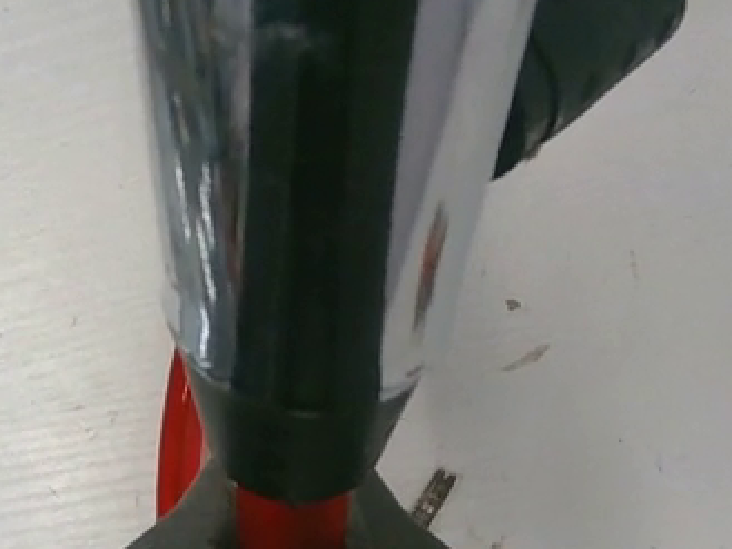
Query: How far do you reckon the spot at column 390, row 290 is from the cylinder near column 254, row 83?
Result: Around 0.9 in
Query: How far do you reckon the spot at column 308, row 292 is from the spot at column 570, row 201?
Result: Around 7.8 in
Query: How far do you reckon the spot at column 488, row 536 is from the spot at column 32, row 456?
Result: Around 5.5 in
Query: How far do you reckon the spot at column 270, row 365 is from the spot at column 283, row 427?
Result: Around 0.3 in
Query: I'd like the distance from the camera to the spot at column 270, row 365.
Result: Around 3.1 in
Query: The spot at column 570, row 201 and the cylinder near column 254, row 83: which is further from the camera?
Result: The spot at column 570, row 201
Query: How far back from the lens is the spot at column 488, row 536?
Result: Around 10.1 in
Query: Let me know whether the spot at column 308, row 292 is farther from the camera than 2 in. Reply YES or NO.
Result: YES
